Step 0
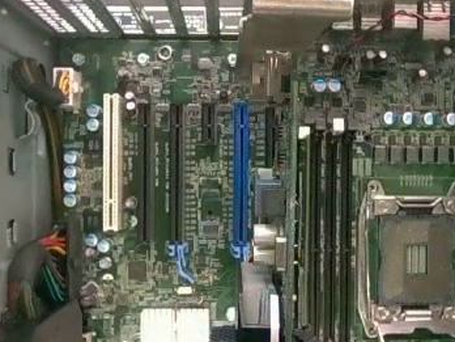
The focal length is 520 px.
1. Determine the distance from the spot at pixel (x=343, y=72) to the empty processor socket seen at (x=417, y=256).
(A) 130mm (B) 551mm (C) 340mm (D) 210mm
A
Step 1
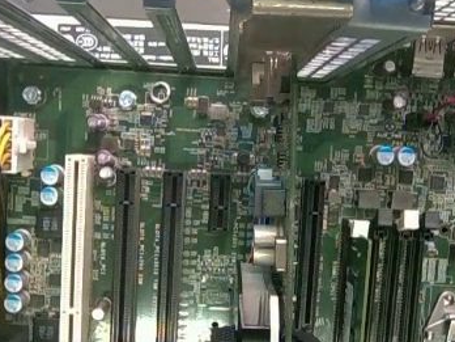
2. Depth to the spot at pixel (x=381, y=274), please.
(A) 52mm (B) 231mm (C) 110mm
B
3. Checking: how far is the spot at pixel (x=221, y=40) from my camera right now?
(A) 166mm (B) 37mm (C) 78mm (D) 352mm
A
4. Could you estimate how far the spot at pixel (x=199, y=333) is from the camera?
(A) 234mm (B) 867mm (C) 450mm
A
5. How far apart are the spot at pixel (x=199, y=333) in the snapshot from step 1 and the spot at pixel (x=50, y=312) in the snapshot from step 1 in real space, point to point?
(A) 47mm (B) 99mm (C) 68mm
C
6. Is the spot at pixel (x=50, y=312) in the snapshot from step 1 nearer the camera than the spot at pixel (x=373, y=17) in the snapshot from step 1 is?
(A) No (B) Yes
A
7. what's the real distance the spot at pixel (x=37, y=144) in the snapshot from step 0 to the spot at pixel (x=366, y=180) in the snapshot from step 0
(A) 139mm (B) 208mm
B
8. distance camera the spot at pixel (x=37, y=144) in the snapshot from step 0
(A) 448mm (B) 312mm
B
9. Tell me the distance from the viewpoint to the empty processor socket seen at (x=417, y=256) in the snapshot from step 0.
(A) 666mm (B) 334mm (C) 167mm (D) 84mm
B
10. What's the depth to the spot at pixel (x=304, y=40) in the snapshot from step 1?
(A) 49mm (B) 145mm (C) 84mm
B
